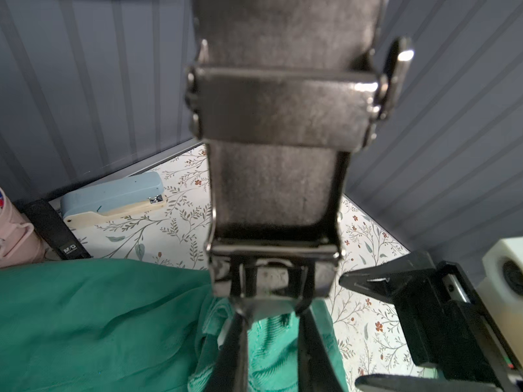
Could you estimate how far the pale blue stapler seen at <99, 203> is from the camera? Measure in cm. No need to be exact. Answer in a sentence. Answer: In this image, the depth of the pale blue stapler seen at <99, 203> is roughly 35 centimeters.
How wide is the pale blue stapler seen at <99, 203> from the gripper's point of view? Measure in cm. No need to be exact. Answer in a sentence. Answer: Measured across, the pale blue stapler seen at <99, 203> comes to 6 centimeters.
